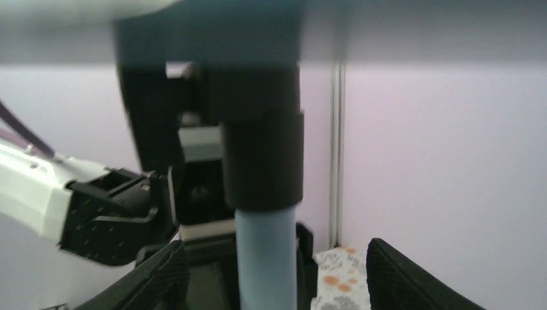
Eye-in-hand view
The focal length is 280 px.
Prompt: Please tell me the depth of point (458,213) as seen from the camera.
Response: Somewhere near 53.2 cm.

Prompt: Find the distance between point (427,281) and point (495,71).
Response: Roughly 53.6 cm in a straight line.

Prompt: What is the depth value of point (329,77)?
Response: Somewhere near 79.6 cm.

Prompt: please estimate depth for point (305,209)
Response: Estimated at 84.4 cm.

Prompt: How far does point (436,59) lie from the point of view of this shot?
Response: Point (436,59) sits about 54.2 cm away.

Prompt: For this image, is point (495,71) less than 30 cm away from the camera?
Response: No

